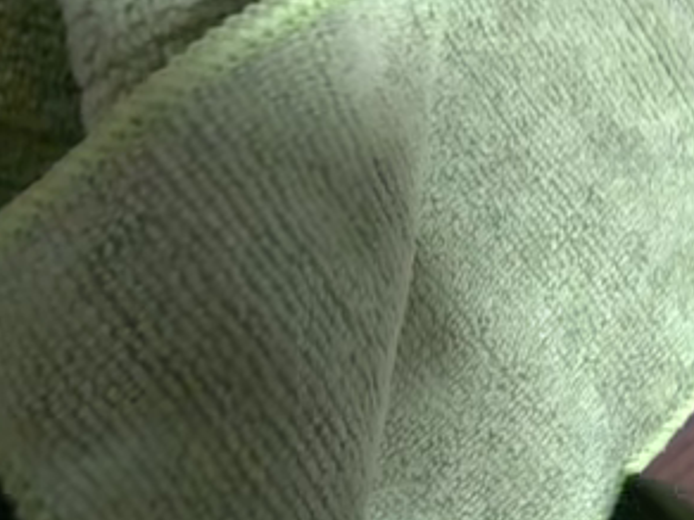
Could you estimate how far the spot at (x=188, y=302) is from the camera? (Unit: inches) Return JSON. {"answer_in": 3.3}
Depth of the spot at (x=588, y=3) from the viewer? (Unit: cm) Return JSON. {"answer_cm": 14.7}
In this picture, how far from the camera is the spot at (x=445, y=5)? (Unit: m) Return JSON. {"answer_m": 0.134}
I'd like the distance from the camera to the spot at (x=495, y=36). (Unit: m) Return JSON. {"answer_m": 0.139}
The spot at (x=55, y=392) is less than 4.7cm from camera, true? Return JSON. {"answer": false}
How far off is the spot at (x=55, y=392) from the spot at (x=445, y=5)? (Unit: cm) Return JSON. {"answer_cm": 9.2}
